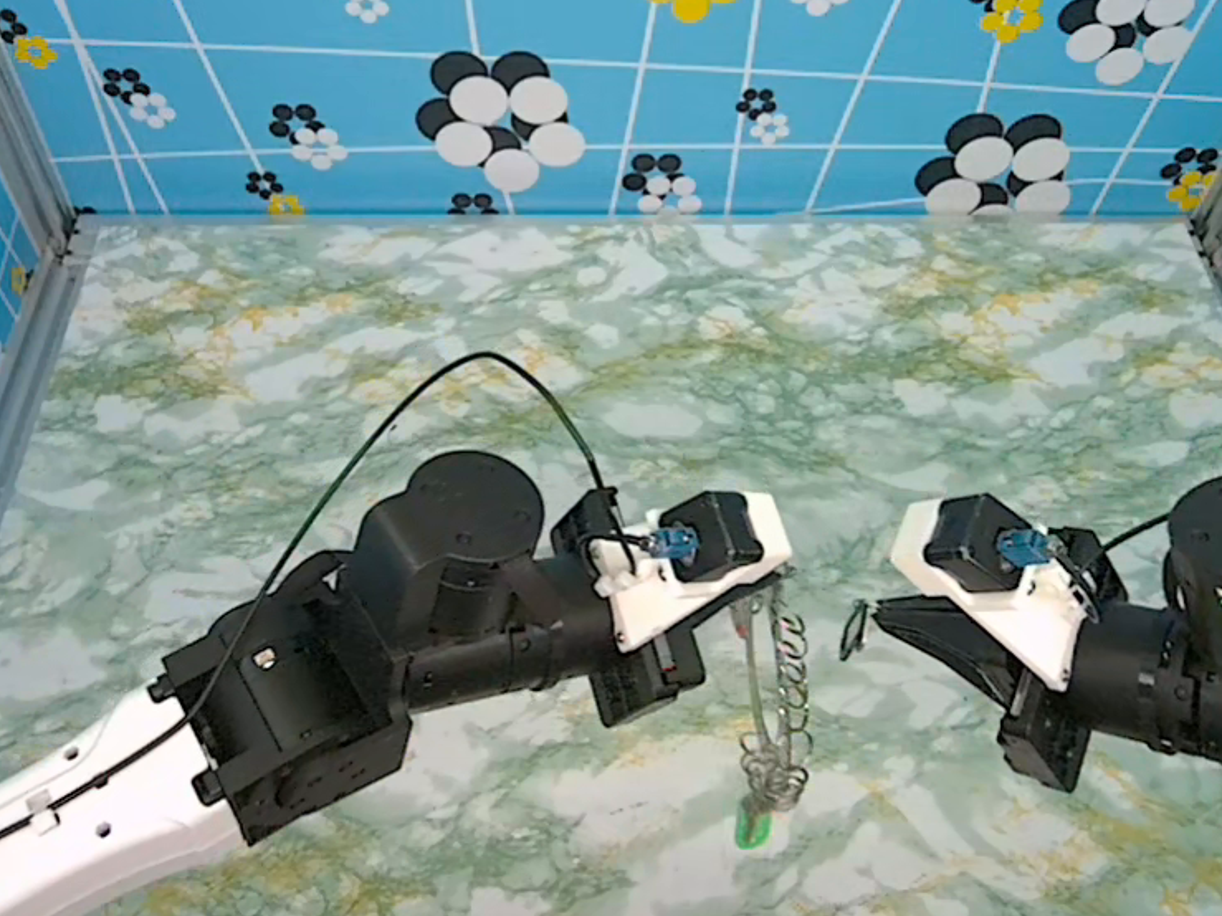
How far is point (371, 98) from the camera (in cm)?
115.6
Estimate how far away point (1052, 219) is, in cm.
124.6
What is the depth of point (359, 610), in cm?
49.5
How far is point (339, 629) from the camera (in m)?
0.52
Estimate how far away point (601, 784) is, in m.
0.88
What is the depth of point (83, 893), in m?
0.45
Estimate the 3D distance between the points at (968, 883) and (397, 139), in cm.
79.8
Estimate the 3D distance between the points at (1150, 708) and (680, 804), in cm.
44.6
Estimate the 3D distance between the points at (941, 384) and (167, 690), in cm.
80.2
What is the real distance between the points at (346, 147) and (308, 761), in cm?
82.1
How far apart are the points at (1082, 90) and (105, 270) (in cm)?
93.8
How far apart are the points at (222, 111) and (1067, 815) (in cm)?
92.9
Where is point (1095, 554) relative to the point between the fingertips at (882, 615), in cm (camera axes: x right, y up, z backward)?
8.0, 4.2, 6.0
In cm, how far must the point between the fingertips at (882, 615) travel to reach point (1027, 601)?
13.2
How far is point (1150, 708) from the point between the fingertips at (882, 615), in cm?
14.0
